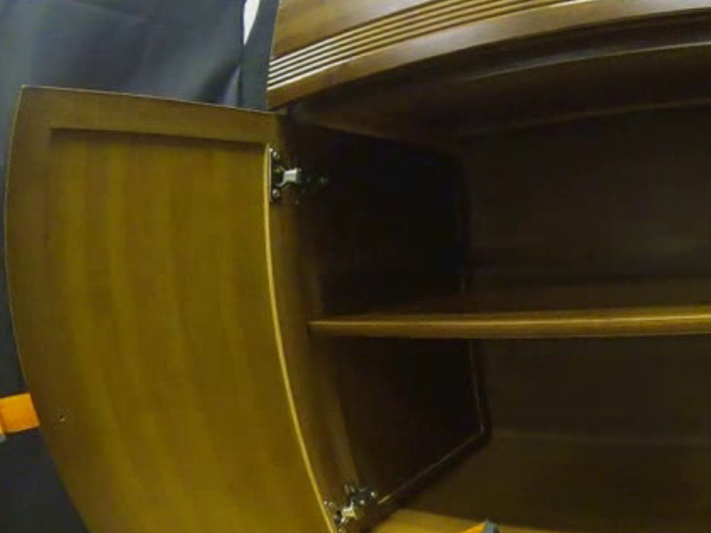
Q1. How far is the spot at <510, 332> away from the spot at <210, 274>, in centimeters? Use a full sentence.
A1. The estimated distance from the spot at <210, 274> to the spot at <510, 332> is 28.4cm.

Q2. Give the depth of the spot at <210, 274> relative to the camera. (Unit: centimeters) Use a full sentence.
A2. The distance from the camera to the spot at <210, 274> is 50.7cm.

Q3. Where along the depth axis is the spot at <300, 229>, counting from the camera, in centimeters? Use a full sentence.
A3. The spot at <300, 229> appears at a camera distance of 58.4cm.

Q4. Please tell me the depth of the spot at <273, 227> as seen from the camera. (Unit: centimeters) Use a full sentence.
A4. The spot at <273, 227> appears at a camera distance of 55.9cm.

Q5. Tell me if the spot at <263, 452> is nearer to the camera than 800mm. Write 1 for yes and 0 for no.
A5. 1

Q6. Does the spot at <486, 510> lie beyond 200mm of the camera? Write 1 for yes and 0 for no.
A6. 1

